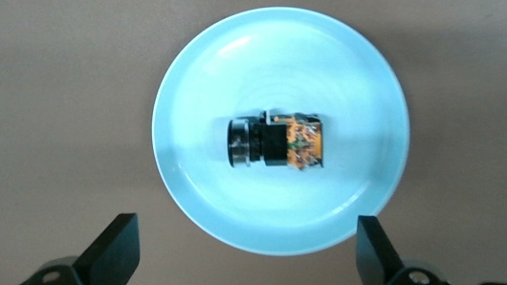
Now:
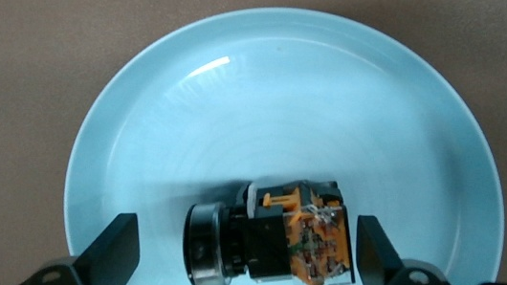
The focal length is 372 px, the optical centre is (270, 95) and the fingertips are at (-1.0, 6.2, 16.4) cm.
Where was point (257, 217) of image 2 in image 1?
[272, 124]
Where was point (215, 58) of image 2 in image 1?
[252, 34]
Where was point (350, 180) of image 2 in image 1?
[325, 115]
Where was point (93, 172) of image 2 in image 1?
[171, 98]
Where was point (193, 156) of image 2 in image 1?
[231, 92]
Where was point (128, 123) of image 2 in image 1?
[194, 68]
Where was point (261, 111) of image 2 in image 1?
[276, 68]
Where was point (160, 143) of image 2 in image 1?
[212, 83]
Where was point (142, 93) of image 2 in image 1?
[206, 51]
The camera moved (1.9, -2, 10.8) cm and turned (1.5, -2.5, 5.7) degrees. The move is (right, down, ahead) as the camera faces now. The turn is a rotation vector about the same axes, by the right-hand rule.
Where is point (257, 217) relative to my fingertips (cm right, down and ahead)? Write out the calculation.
Same point in image 1: (272, 124)
Lens distortion: small
Corrected for the turn = (272, 124) rotated by (-1.5, 2.5, -5.7) degrees = (292, 133)
Shift in y = 133 - 217 = -84 px
Pixels from centre = 133 - 95 = 38 px
Depth = (focal length * move down - pixels from centre * move ahead) / shift = (372 * (-2) - 38 * 10.8) / (-84) = (-744 - 410.4) / (-84) = -1154.4 / (-84) = 13.7 cm
Right of the camera = (x - centre x) * depth / focal length = (257 - 270) * 13.7 / 372 = -0.5 cm
Down from the camera = (y - centre y) * depth / focal length = (217 - 95) * 13.7 / 372 = 4.5 cm
Offset = (right, down, depth) - fingertips = (-0.5, 4.5, 13.7) - (-1.0, 6.2, 16.4) = (0.5, -1.7, -2.7) cm
Between the fingers? no
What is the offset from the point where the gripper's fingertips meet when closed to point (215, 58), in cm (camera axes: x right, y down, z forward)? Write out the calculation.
Same point in image 1: (252, 34)
Lens distortion: small
Corrected for the turn = (252, 34) rotated by (-1.5, 2.5, -5.7) degrees = (263, 45)
Shift in x = 263 - 215 = 48 px
Pixels from centre = 263 - 270 = -7 px
Depth = (focal length * move right - pixels from centre * move ahead) / shift = (372 * 1.9 - (-7) * 10.8) / 48 = (706.8 - (-75.6)) / 48 = 782.4 / 48 = 16.3 cm
Right of the camera = (x - centre x) * depth / focal length = (215 - 270) * 16.3 / 372 = -2.4 cm
Down from the camera = (y - centre y) * depth / focal length = (58 - 95) * 16.3 / 372 = -1.6 cm
Offset = (right, down, depth) - fingertips = (-2.4, -1.6, 16.3) - (-1.0, 6.2, 16.4) = (-1.4, -7.8, -0.1) cm
Between the fingers? no
